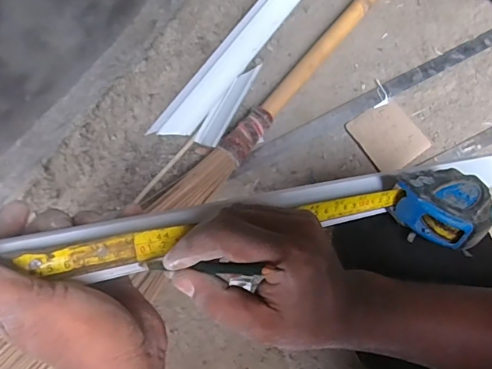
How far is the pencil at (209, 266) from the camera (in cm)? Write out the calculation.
Edge pixels: (146, 264), (272, 266)
True size parallel to the image plane ≈ 8.2 cm
Size in pixels = √((272 − 146)² + (266 − 264)²) = 126 px
Focal length ≈ 440 px
Distance = focal length × true size / size in pixels = 440 × 8.2 / 126 = 28.6 cm
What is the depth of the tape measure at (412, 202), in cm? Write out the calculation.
Edge pixels: (13, 261), (491, 205)
True size parallel to the image plane ≈ 40.0 cm
Size in pixels = √((491 − 13)² + (261 − 205)²) = 481 px
Distance = focal length × true size / size in pixels = 440 × 40.0 / 481 = 36.6 cm
